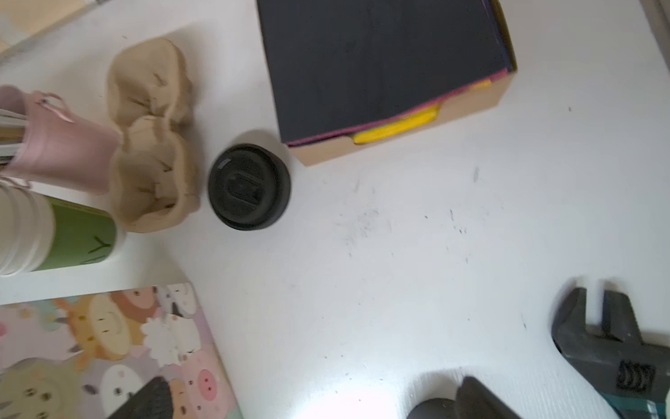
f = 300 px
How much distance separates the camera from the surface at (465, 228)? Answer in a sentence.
The z-distance from the camera to the surface at (465, 228) is 304 mm.
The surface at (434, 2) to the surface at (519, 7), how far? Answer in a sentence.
A straight line from the surface at (434, 2) to the surface at (519, 7) would be 109 mm long.
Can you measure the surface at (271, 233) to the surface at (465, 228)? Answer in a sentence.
Between the surface at (271, 233) and the surface at (465, 228), the distance is 204 mm.
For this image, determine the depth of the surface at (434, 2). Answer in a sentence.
The camera is separated from the surface at (434, 2) by 279 mm.
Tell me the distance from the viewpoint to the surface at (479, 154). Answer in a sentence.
Seen from the camera, the surface at (479, 154) lies at a depth of 311 mm.
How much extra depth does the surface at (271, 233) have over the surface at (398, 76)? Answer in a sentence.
Depth-wise, the surface at (271, 233) exceeds the surface at (398, 76) by 64 mm.
